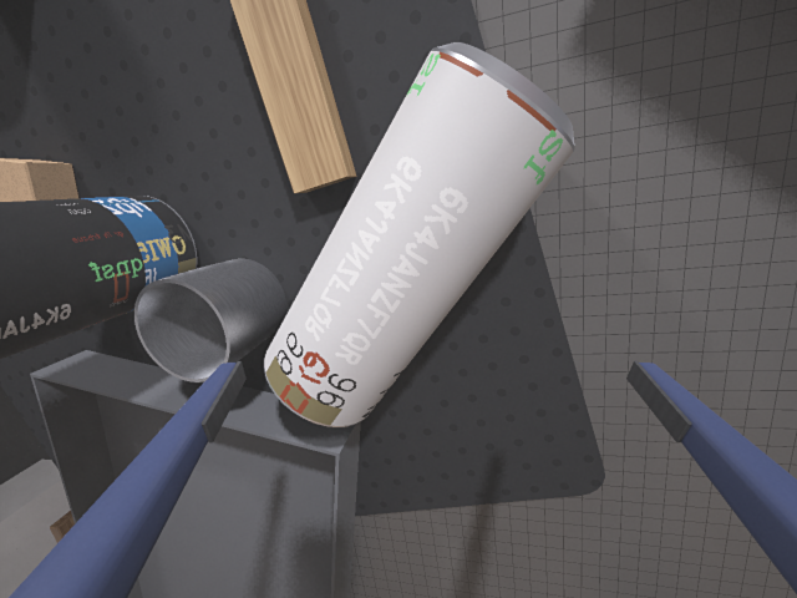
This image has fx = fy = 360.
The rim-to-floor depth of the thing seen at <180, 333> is 42 mm.
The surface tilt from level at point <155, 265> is 90°.
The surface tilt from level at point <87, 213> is 90°.
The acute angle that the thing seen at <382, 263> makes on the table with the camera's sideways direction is 57°.
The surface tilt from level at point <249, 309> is 89°.
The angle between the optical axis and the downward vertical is 23°.
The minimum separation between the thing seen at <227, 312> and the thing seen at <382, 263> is 9 mm.
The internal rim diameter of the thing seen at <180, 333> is 43 mm.
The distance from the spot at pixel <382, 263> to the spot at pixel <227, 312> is 74 mm.
